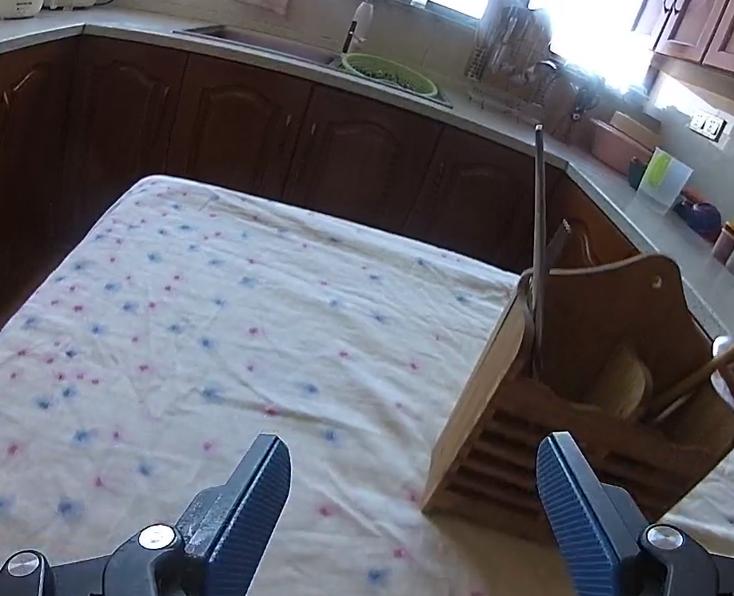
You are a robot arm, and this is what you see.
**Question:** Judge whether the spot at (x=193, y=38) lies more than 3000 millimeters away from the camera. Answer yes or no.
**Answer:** no

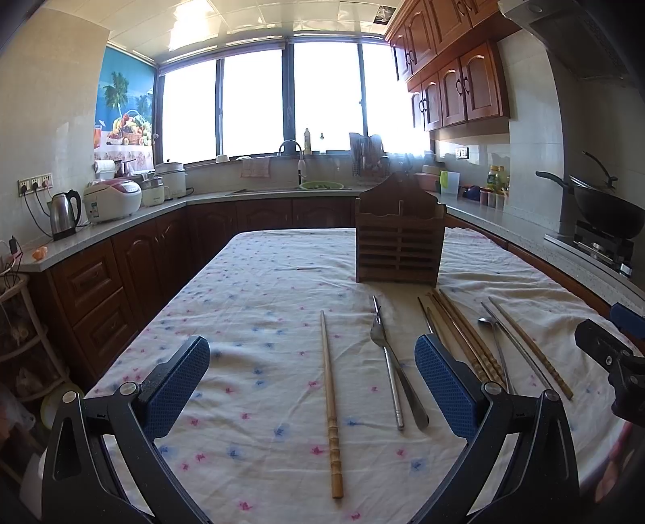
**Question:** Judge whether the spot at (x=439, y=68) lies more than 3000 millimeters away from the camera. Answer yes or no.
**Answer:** no

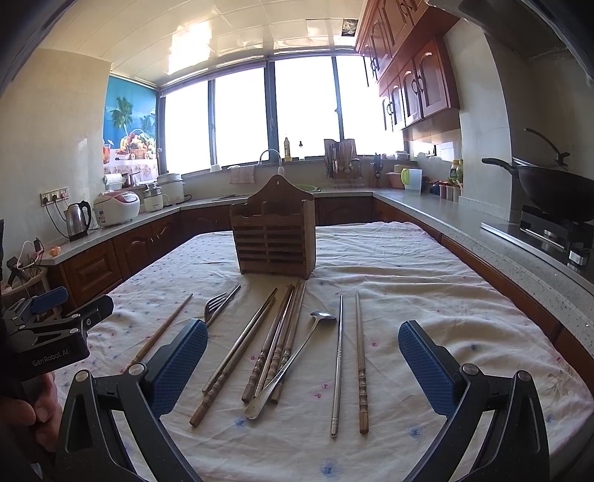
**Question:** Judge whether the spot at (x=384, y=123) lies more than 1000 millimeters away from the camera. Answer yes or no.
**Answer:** yes

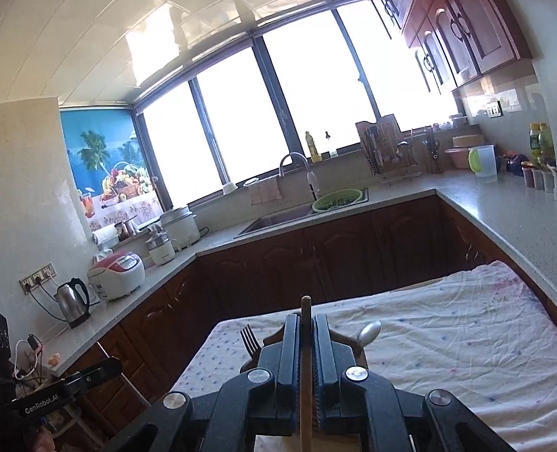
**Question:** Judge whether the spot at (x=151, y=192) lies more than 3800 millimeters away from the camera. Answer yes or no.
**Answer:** no

